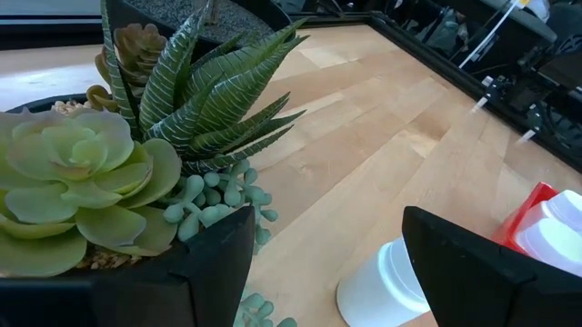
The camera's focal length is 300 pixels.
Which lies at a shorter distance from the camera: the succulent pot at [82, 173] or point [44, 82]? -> the succulent pot at [82, 173]
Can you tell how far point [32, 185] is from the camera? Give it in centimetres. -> 9.5 centimetres
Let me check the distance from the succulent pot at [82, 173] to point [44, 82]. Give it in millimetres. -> 183 millimetres
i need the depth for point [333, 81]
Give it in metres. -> 0.423 metres
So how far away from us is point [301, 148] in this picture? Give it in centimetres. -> 29.1 centimetres
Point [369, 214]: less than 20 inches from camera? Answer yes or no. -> yes
